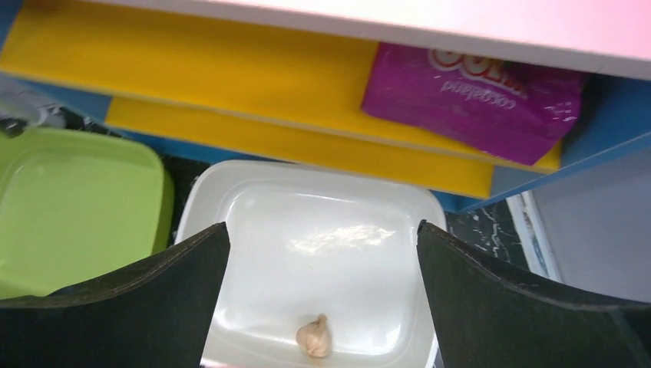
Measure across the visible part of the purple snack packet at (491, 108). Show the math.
Physical span ≈ 12.6 cm
Opposite edges: (366, 89), (575, 121)
Span in pixels = sqrt((575 - 366)^2 + (121 - 89)^2) = 211 px
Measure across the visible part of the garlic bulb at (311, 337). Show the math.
Physical span ≈ 4.7 cm
Opposite edges: (296, 340), (329, 334)
Span in pixels = sqrt((329 - 296)^2 + (340 - 334)^2) = 34 px
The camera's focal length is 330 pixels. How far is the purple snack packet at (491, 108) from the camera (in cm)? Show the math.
Distance = focal length * physical span / span in pixels = 330 * 12.6 / 211 = 19.7 cm
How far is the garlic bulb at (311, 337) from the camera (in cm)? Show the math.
Distance = focal length * physical span / span in pixels = 330 * 4.7 / 34 = 45.6 cm
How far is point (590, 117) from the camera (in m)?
0.21
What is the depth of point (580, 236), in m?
0.45
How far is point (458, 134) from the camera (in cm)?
22.7
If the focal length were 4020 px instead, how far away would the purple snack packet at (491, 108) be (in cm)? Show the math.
Distance = focal length * physical span / span in pixels = 4020 * 12.6 / 211 = 240.1 cm
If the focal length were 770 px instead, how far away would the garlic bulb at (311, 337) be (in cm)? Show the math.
Distance = focal length * physical span / span in pixels = 770 * 4.7 / 34 = 106.4 cm
